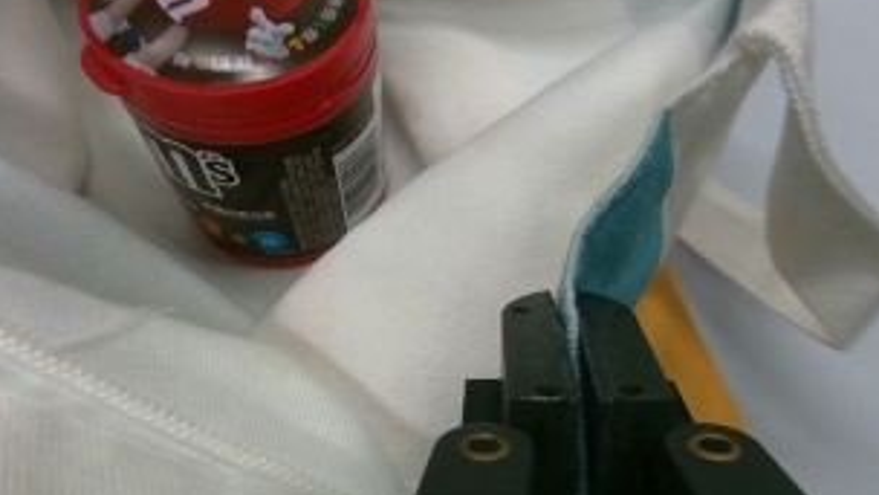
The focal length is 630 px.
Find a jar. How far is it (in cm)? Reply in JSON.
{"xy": [235, 94], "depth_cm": 13.0}
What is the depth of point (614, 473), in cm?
7.6
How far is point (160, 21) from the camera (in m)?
0.133
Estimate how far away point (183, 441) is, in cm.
9.3
